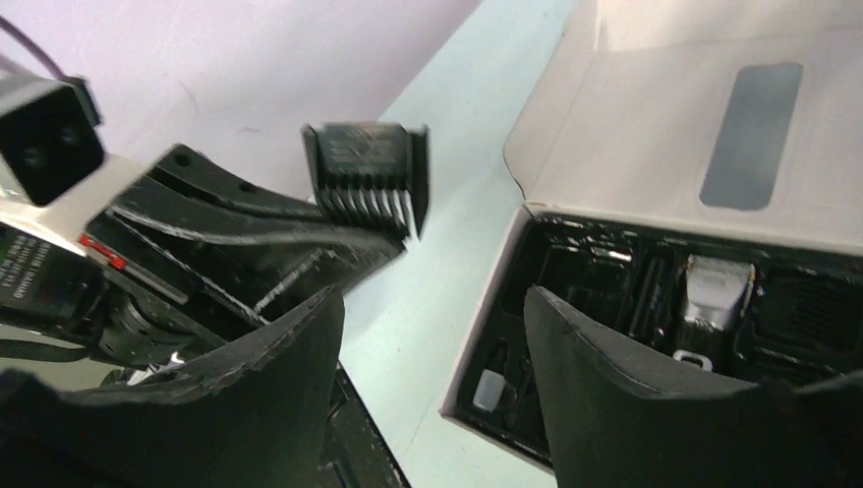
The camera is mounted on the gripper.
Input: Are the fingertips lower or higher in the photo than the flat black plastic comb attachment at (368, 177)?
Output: In the photo, the fingertips appear lower than the flat black plastic comb attachment at (368, 177).
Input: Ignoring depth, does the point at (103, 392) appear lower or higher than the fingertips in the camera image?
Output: In the camera image, the point at (103, 392) appears lower than the fingertips.
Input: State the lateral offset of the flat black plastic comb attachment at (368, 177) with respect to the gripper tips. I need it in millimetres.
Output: 26 millimetres left, roughly.
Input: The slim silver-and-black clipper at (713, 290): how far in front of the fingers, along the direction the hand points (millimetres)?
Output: 96 millimetres from the fingertips.
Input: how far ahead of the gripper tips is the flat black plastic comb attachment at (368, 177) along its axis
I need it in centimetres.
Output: Around 5 centimetres to go.
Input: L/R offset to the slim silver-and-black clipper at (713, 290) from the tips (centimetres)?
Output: About 21 centimetres right, I think.
